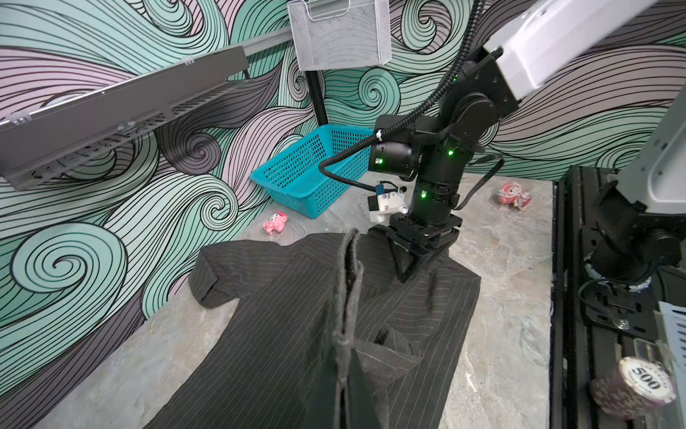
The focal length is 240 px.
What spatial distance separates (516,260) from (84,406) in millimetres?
827

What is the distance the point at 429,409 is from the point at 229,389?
0.31 metres

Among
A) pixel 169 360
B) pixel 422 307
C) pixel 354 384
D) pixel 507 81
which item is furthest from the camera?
pixel 169 360

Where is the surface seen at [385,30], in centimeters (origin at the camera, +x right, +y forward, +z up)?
(11.4, 57.3, 42.4)

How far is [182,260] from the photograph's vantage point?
0.61m

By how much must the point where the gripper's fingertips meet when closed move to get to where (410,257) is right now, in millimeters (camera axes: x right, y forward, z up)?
(106, 255, 1)

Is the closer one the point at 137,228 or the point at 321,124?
the point at 137,228

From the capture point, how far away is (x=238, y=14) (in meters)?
0.60

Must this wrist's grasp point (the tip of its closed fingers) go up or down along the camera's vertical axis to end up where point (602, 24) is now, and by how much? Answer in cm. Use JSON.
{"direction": "up", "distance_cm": 20.3}

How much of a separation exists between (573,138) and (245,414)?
85.1cm

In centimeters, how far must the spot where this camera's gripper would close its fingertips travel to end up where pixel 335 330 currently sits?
1.5

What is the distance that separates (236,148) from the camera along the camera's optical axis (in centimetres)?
67.5

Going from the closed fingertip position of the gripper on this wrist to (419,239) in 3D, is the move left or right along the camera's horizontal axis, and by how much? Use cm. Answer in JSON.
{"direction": "right", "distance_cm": 11.0}

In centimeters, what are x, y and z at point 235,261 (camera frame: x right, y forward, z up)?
(-24.4, 57.4, -9.0)

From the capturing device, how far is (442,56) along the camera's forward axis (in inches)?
23.81

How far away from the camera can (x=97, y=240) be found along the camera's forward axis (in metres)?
0.47

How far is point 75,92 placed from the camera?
41.0 centimetres

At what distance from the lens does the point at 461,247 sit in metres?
0.49

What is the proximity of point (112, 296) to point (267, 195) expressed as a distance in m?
0.44

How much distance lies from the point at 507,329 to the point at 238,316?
0.48 meters

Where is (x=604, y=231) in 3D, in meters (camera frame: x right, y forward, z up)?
(0.371, 0.334, -0.013)

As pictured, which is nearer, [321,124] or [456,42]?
[456,42]

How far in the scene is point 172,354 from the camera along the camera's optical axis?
18.38 inches

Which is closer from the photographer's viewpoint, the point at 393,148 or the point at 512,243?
the point at 393,148

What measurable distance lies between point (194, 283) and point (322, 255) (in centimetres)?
29.3

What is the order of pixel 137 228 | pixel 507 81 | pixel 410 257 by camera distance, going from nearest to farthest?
pixel 507 81, pixel 410 257, pixel 137 228

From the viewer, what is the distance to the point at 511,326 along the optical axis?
369 millimetres
